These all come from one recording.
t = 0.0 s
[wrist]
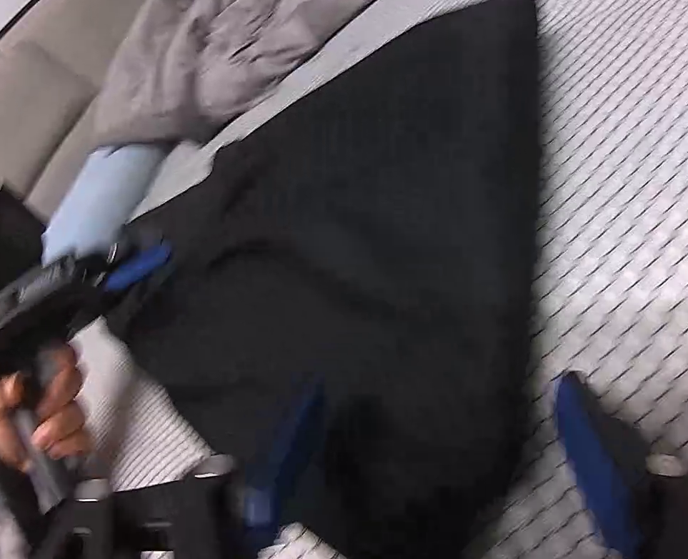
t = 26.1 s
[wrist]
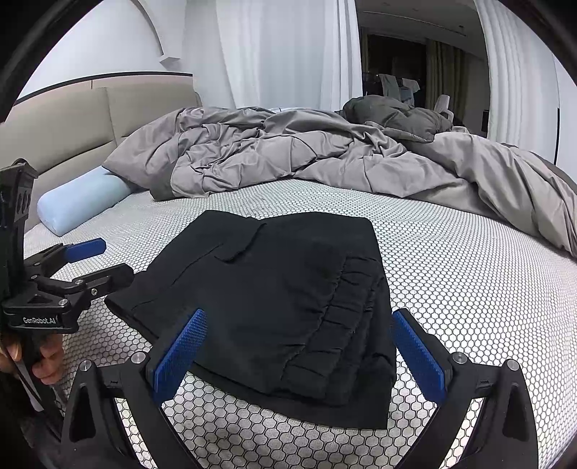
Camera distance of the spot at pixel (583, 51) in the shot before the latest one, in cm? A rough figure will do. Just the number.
20
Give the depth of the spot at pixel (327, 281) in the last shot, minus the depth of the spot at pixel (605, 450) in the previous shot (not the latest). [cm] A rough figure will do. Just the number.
15
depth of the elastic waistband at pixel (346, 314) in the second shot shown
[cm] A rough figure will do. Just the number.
19
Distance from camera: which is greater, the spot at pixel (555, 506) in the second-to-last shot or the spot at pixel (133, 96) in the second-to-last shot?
spot at pixel (133, 96) in the second-to-last shot
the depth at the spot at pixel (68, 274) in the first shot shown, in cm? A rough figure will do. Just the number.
29
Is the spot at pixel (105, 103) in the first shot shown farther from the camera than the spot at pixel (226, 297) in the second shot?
Yep
